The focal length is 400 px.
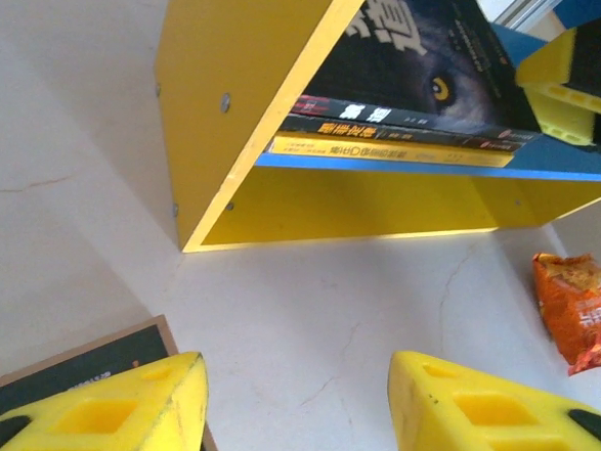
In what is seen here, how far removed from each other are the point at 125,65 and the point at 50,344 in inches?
10.13

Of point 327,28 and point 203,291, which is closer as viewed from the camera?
point 327,28

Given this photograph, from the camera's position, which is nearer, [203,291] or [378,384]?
[203,291]

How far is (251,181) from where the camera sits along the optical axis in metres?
0.370

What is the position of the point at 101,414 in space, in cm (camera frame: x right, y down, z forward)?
(-3.6, 3.4, 7.2)

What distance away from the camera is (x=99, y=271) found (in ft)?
0.943

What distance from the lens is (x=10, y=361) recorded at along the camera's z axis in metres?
0.241

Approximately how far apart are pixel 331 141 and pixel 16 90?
10.62 inches

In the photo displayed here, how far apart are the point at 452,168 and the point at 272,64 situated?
0.569 ft

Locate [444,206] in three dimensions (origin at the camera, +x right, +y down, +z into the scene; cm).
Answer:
(17.4, -2.4, 48.8)

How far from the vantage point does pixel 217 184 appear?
0.803ft

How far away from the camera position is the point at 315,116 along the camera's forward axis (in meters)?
0.205

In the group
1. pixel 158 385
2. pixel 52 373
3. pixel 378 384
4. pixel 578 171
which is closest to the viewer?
pixel 158 385

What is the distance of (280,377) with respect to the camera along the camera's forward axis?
0.315 metres

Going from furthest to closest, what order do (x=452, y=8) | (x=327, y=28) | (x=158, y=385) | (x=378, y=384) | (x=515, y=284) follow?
(x=515, y=284), (x=378, y=384), (x=452, y=8), (x=327, y=28), (x=158, y=385)

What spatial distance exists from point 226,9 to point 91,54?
20.9cm

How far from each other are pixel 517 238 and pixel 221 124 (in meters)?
0.467

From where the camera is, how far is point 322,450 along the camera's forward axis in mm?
306

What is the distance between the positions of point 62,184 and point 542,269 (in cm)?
51.4

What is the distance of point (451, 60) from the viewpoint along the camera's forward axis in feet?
0.882

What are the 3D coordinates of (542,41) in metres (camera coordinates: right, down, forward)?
(0.295, -0.225, 0.491)

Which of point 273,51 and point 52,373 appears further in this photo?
point 52,373

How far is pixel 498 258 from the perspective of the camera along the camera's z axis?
1.665 feet
